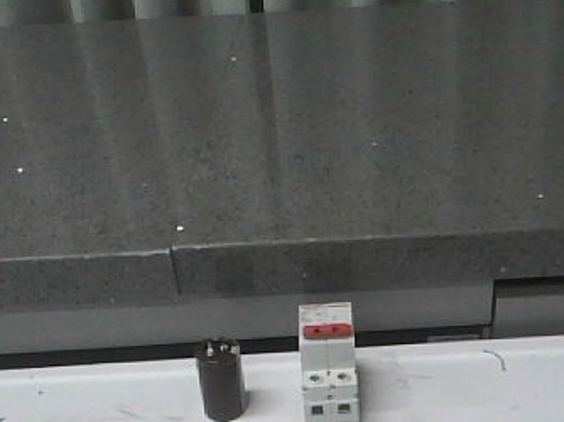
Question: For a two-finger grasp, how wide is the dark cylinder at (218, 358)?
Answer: Somewhere near 3 cm.

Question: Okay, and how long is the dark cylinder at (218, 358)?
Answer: It's 6 cm long.

